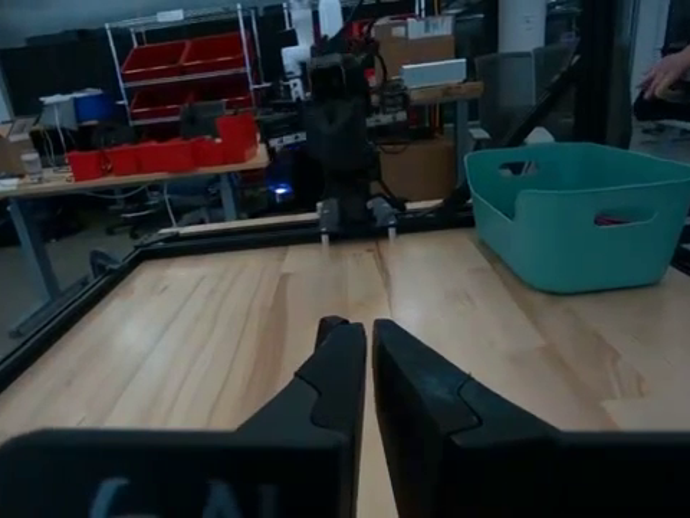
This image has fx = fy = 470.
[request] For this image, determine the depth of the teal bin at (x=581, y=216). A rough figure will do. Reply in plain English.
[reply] The teal bin at (x=581, y=216) sits 469 mm from the camera.
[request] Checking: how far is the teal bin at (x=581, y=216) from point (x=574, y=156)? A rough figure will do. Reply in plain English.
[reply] Point (x=574, y=156) lies at a distance from the teal bin at (x=581, y=216) of about 255 mm.
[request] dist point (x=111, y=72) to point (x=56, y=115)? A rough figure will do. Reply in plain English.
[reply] Measured in 3D, the distance from point (x=111, y=72) to point (x=56, y=115) is 695 mm.
